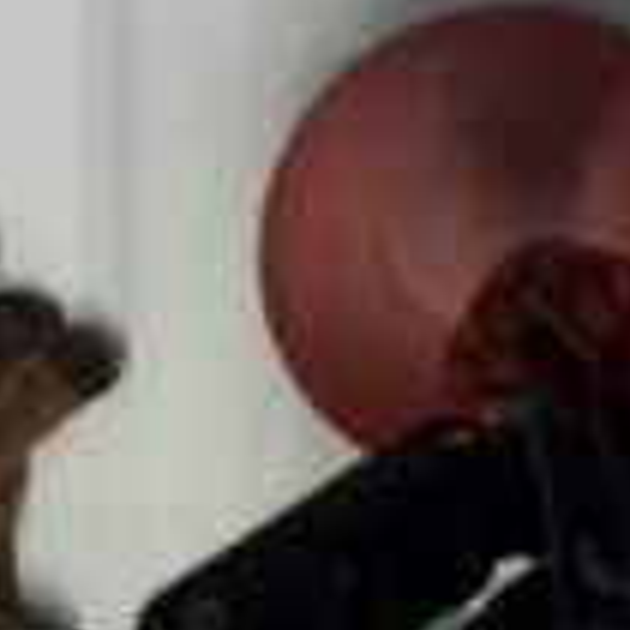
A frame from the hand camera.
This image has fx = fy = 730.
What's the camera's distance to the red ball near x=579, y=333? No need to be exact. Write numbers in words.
six inches
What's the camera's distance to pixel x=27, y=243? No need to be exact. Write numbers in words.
thirteen inches
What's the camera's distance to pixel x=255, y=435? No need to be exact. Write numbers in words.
fourteen inches
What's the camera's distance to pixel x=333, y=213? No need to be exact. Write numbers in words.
eleven inches
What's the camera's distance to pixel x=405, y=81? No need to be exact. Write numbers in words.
ten inches
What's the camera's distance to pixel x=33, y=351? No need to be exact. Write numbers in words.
thirteen inches
